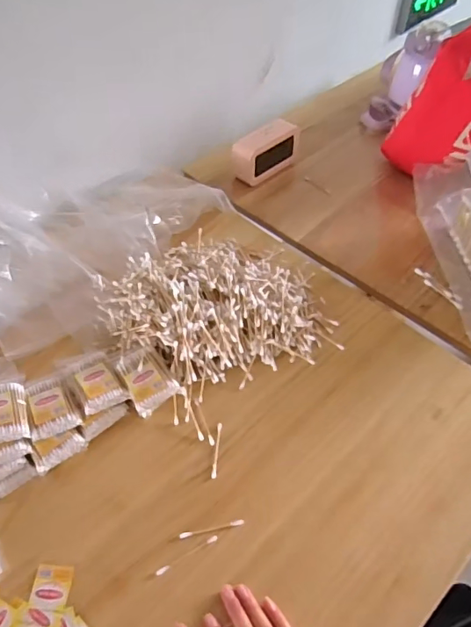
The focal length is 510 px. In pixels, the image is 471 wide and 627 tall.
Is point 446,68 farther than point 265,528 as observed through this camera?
Yes

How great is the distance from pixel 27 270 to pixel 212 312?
285 mm

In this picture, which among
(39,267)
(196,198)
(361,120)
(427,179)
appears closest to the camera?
(39,267)

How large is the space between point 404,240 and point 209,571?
60.6cm

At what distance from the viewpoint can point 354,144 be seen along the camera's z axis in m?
1.08

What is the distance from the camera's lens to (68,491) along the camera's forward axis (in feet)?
1.91

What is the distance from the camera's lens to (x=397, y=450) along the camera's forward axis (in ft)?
2.01

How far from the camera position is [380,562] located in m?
0.53

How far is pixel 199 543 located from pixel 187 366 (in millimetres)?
209

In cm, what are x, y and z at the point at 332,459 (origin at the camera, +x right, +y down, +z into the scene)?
(11.7, 17.7, 60.6)

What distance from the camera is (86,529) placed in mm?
555

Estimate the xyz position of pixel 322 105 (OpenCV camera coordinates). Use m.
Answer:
(0.195, -0.467, 1.162)

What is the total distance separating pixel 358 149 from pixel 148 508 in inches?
32.76

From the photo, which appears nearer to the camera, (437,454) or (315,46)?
(437,454)

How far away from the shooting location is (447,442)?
2.005 ft

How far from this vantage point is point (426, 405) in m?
0.65

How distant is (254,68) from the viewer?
1150mm

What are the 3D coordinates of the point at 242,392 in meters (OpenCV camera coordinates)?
(0.010, 0.105, 0.668)

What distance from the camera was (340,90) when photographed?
3.982ft

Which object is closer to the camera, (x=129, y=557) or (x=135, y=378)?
(x=129, y=557)

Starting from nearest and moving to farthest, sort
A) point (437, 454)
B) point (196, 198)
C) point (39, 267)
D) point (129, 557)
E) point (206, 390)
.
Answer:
point (129, 557) < point (437, 454) < point (206, 390) < point (39, 267) < point (196, 198)

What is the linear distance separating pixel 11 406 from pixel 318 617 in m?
0.41

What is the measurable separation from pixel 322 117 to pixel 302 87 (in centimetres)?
62.4
